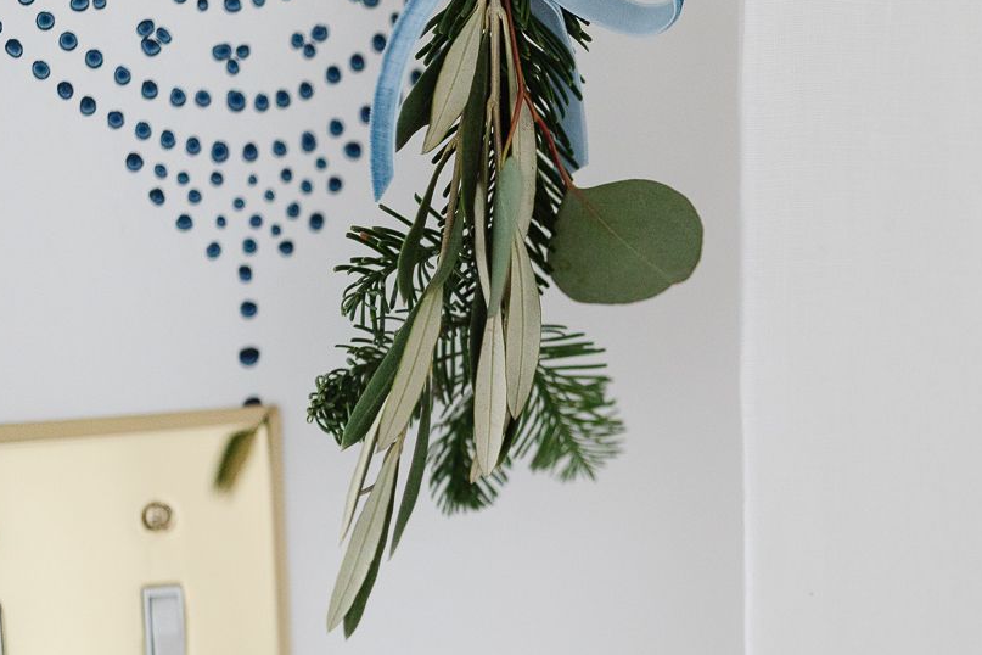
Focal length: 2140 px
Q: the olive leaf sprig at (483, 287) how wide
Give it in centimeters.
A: 9.0 cm
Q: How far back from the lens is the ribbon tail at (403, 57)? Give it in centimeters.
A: 54.5 cm
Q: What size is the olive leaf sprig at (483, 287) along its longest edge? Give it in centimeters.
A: 18.2 cm
